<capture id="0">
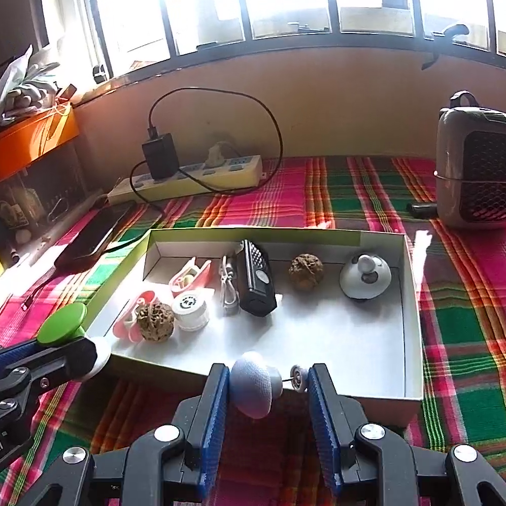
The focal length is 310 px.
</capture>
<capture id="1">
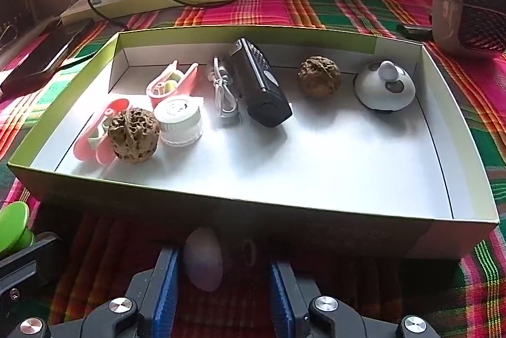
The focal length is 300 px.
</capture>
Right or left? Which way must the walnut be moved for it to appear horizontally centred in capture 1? Right
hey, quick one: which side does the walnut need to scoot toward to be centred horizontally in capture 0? Right
